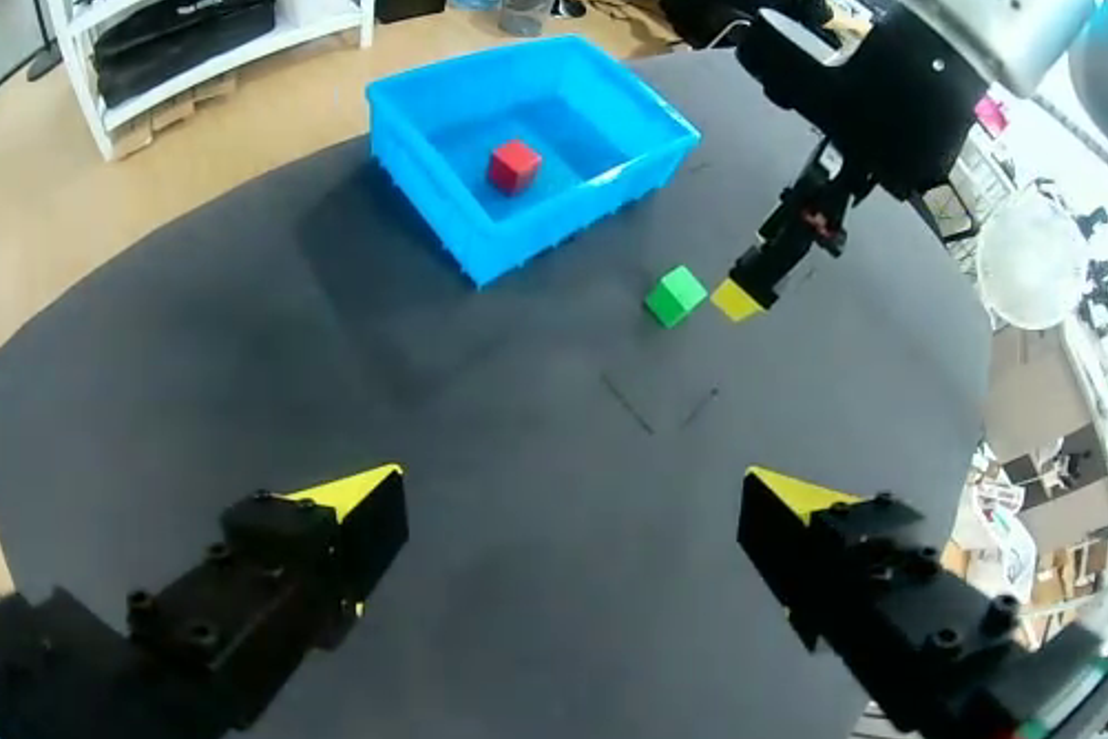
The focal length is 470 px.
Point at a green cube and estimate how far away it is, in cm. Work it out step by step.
Position in the image: (675, 295)
Edge pixels: (655, 314), (696, 276)
Size in the image = √((696 − 655)² + (314 − 276)²) = 56 px
Physical size ≈ 4.2 cm
Depth = focal length × physical size ÷ size in the image = 470 × 4.2 ÷ 56 = 35.2 cm
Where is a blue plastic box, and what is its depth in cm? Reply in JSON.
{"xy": [607, 138], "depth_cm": 43.6}
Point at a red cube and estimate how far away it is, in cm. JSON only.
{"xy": [514, 167], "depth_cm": 33.9}
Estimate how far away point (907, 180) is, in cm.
16.5
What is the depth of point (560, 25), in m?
1.94
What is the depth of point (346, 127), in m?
1.28
